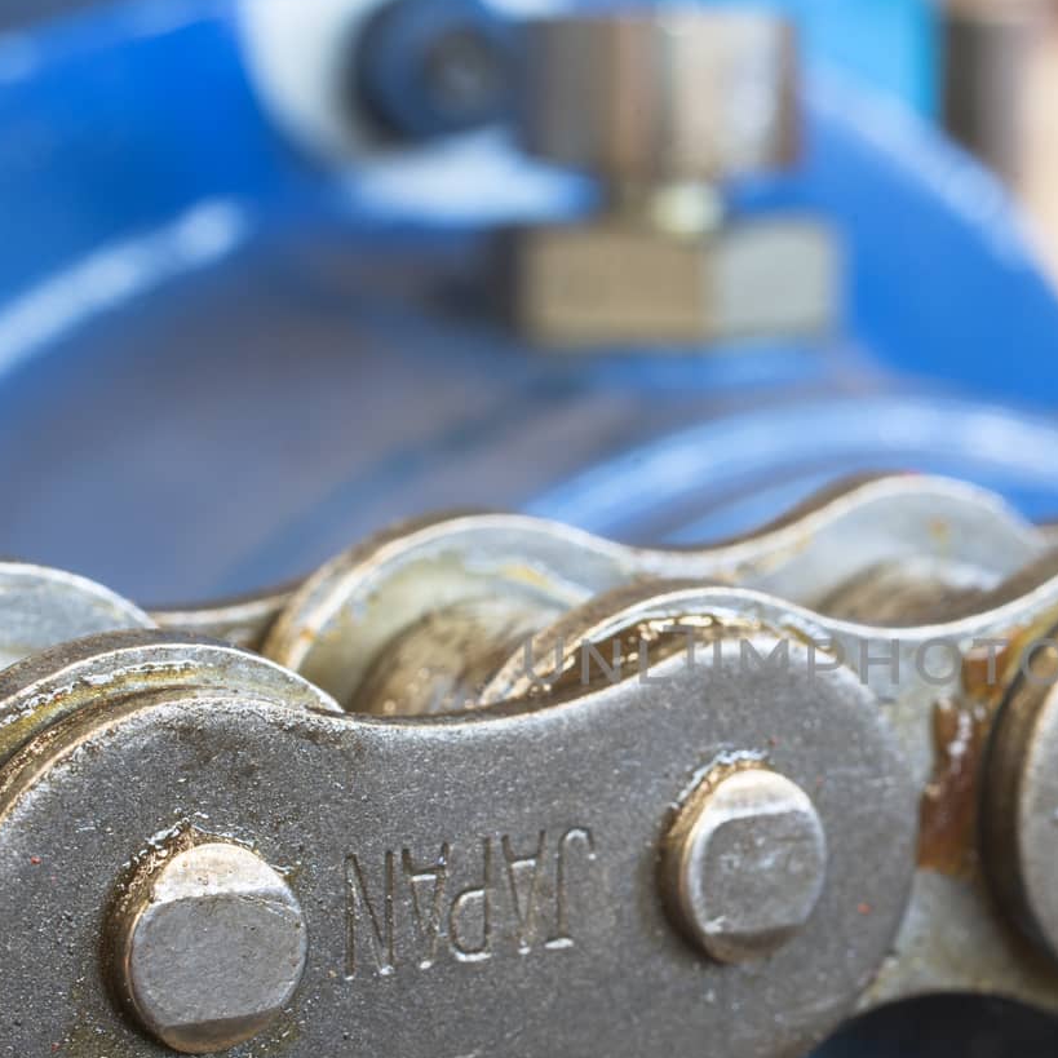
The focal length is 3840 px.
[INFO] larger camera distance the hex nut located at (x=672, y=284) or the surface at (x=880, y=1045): hex nut located at (x=672, y=284)
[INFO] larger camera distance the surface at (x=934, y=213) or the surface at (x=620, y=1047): surface at (x=934, y=213)
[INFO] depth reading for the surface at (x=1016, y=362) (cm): 30.1
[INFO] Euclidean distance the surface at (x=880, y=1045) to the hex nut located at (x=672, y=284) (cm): 6.0
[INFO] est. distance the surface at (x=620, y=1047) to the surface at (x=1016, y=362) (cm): 15.3
